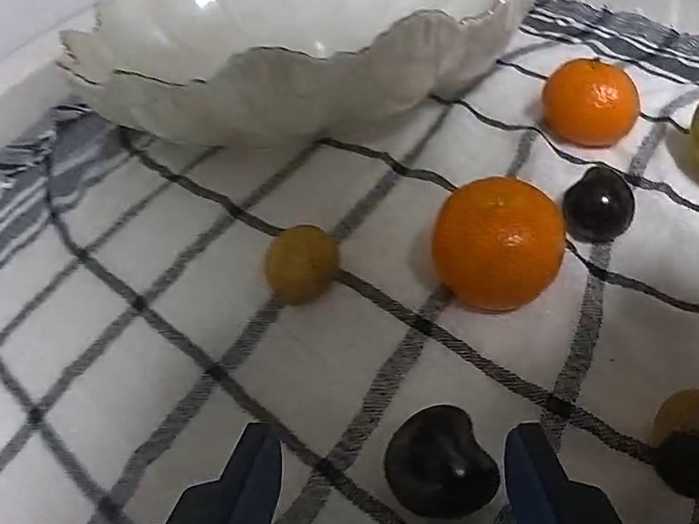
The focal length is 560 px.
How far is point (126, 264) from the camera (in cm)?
22.5
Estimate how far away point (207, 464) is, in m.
0.16
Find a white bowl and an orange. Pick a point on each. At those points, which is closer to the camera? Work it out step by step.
White bowl: at (309, 37), depth ~ 35.6 cm
Orange: at (497, 246), depth ~ 16.8 cm
Depths: 16.8 < 35.6
Answer: orange
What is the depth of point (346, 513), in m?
0.14
